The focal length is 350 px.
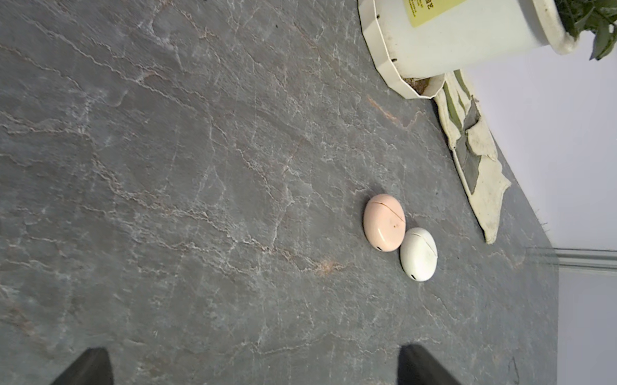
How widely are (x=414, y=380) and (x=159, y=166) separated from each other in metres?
0.162

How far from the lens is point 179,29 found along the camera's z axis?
0.210 m

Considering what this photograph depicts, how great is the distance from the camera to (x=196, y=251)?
0.694 feet

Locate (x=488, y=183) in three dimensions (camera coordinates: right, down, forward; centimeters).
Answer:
(25.6, -1.5, 56.8)

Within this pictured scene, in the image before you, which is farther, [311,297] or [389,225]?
[389,225]

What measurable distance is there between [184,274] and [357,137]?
0.211 metres

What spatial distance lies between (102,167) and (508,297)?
62.1 centimetres

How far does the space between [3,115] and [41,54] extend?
0.114ft

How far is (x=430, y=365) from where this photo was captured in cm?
9.2

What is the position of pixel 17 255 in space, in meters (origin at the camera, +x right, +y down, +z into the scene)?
(-0.133, 0.028, 0.142)

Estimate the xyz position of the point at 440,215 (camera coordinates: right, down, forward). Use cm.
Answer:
(15.4, 2.4, 46.3)

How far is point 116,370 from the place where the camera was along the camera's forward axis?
0.173 m

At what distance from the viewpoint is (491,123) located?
64.7 centimetres

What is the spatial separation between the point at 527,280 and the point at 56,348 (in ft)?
2.389

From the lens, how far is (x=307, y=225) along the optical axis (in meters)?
0.287

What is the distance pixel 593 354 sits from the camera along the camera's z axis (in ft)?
2.624

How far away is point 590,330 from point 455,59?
28.06 inches

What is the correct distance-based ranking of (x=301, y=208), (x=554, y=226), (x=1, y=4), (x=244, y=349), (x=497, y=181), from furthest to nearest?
(x=554, y=226), (x=497, y=181), (x=301, y=208), (x=244, y=349), (x=1, y=4)

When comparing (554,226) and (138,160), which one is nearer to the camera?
(138,160)

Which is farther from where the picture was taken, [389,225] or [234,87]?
[389,225]

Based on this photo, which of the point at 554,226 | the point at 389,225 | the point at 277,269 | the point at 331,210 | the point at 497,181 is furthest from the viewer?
the point at 554,226

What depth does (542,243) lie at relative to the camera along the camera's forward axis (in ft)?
2.573

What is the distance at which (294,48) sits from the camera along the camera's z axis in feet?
0.952
